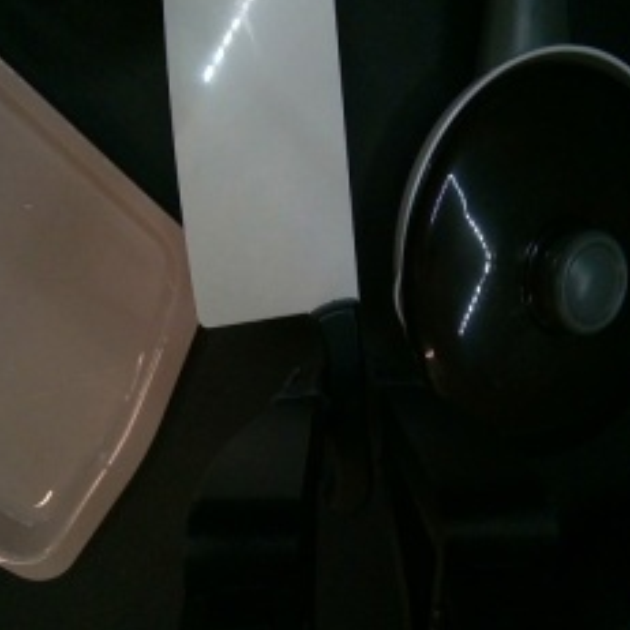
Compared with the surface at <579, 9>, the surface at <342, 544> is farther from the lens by 1.8 inches.
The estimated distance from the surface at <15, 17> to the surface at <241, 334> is 5.2 inches.
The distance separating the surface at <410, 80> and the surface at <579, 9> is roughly 3.1 inches.
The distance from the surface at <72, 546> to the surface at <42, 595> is 1.3 inches.
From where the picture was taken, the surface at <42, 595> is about 9.0 inches away.
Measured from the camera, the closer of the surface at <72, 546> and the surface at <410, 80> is the surface at <410, 80>.
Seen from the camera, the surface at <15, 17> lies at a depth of 6.8 inches.
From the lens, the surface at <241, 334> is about 8.1 inches away.
